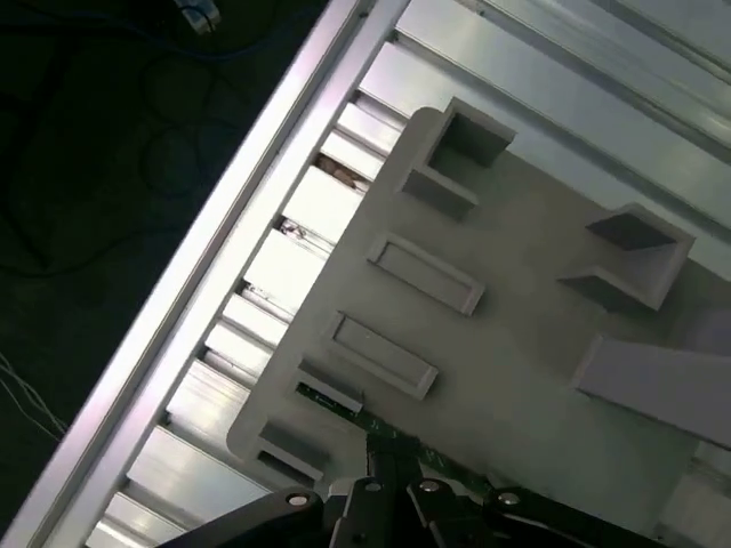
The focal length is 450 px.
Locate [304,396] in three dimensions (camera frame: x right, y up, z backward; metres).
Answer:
(-0.027, -0.053, -0.208)

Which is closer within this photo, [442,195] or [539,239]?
[442,195]

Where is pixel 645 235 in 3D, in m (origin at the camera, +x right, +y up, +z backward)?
(0.133, 0.021, -0.211)

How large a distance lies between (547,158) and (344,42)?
128mm

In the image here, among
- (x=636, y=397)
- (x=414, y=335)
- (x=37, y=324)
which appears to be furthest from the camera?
(x=37, y=324)

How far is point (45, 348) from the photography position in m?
1.046

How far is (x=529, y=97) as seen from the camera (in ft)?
0.810

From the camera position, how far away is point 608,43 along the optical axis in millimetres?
250

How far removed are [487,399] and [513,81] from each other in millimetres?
172

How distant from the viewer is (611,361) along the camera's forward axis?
216mm

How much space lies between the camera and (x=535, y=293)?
0.770 feet

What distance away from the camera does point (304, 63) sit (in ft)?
0.798

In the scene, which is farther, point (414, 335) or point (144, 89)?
point (144, 89)

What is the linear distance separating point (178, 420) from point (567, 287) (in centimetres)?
21.6

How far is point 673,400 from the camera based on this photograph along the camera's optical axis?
16.8 centimetres

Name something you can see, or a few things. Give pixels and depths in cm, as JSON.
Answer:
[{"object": "ram", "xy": [368, 419], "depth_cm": 22.5}, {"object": "grey fixture", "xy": [514, 355], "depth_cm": 23.4}]

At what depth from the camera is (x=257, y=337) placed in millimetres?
239

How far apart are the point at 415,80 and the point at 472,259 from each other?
0.102 metres
